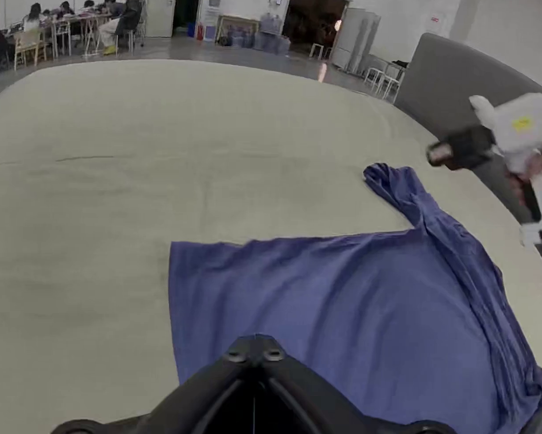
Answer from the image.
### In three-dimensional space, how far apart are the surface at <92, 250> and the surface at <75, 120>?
Approx. 403 mm

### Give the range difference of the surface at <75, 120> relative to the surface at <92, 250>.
Approx. 193 mm

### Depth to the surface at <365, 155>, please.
Approx. 591 mm

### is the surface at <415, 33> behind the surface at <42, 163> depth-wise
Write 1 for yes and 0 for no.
1

